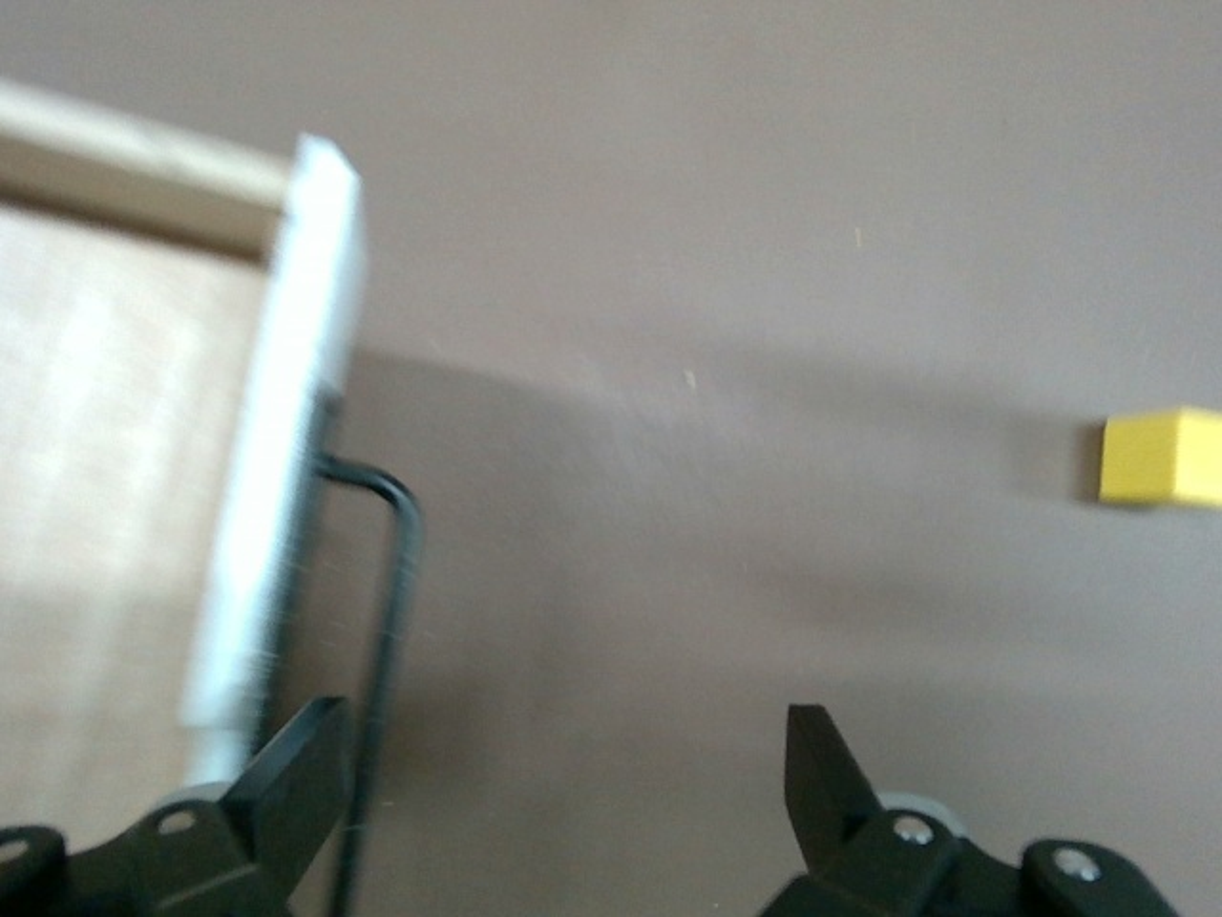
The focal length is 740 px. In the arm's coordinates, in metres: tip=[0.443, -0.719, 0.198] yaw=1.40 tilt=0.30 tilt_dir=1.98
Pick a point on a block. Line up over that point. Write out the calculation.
Block: at (1159, 457)
Spot straight below the gripper: (494, 626)
Error right in the image ≈ 0.376 m
Error up in the image ≈ 0.079 m
Image right, in the arm's axes = (cos(yaw), sin(yaw)) = (cos(1.40), sin(1.40)) = (0.170, 0.985)
Image up, in the arm's axes = (-sin(yaw), cos(yaw)) = (-0.985, 0.170)
Move = error right × image right + error up × image up = 0.376 × (0.170, 0.985) + 0.079 × (-0.985, 0.170) = (-0.014, 0.384) m
Target = tip + move = (0.443, -0.719) + (-0.014, 0.384) = (0.429, -0.335) m
Length of the move = √((-0.014)² + 0.384²) = 0.384 m
Already lined up (within 0.02 m)? 0.384 ≥ 0.02, so no
